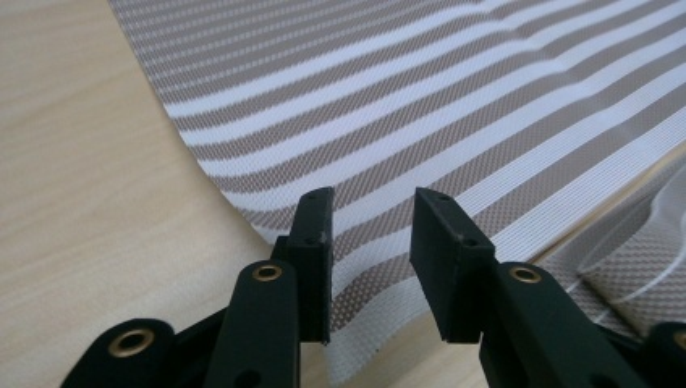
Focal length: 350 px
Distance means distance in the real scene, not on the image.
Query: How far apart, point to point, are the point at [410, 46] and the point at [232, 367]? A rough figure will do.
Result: That's roughly 8 inches.
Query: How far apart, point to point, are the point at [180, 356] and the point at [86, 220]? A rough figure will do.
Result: That's roughly 4 inches.
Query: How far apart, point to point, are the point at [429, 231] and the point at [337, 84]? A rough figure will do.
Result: That's roughly 5 inches.
